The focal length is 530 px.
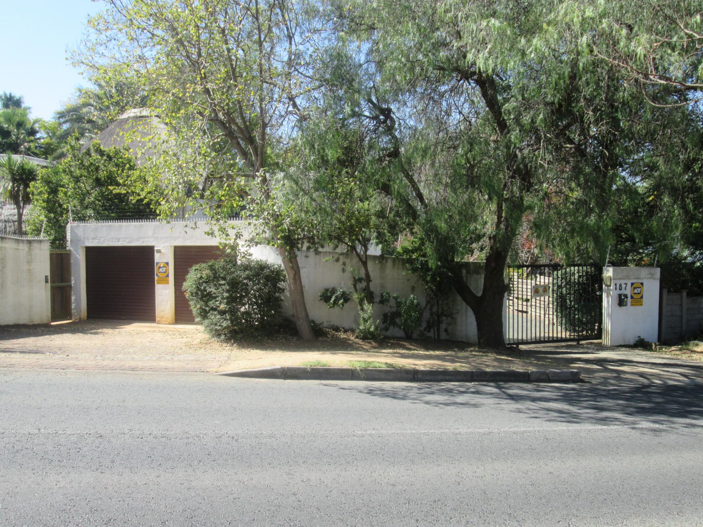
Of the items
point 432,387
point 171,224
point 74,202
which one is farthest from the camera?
point 74,202

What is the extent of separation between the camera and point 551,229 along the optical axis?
950 centimetres

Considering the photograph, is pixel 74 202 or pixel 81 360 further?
pixel 74 202

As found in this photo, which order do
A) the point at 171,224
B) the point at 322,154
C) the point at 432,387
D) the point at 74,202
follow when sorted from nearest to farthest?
the point at 432,387 → the point at 322,154 → the point at 171,224 → the point at 74,202

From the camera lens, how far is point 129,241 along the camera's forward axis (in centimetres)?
1434

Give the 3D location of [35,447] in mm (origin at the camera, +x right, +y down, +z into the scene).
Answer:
(-3077, 1796, 5172)

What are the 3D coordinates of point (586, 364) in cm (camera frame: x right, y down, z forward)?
(488, 210, 1102)

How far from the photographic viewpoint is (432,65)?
9.85 m

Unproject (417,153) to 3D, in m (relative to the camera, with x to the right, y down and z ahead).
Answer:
(1.22, -2.05, 9.88)

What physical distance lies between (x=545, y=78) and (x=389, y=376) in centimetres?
585

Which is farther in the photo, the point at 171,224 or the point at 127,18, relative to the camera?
the point at 171,224

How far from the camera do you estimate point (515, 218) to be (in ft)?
30.9

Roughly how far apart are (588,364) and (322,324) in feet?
19.5

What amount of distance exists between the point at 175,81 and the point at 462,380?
858cm

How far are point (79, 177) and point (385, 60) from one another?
40.9 ft

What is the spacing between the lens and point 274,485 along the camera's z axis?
14.7ft

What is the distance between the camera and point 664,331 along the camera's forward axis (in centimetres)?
1387

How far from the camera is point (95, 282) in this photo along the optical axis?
14734mm

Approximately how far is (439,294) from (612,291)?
439 cm

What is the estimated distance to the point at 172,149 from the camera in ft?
35.4

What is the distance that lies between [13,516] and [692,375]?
10970 millimetres

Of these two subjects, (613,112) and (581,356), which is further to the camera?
(581,356)

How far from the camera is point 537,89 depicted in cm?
921
